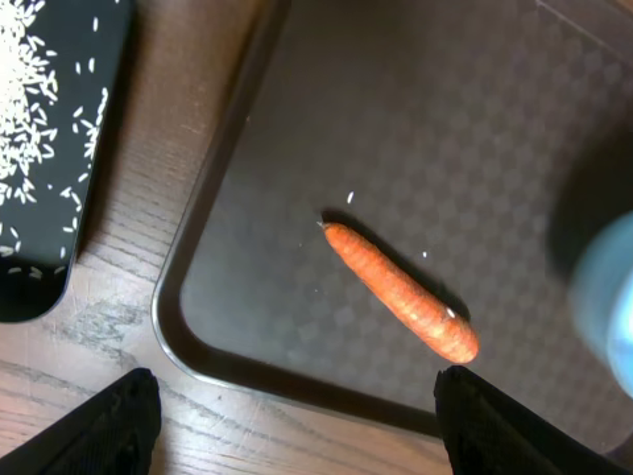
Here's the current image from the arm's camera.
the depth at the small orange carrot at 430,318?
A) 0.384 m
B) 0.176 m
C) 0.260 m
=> C
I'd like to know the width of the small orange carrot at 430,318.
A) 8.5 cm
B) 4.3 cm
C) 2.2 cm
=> C
